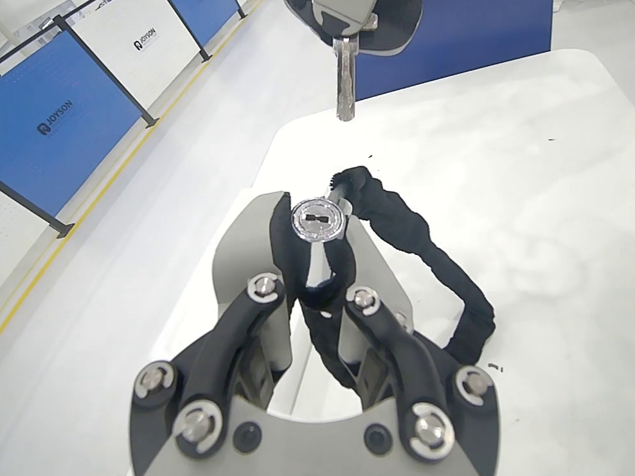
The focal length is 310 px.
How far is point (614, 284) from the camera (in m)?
0.264
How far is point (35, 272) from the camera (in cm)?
222.9
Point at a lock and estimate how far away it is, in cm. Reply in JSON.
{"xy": [317, 218], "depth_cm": 10.6}
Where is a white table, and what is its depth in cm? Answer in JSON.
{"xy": [563, 186], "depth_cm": 34.5}
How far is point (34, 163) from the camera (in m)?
2.299
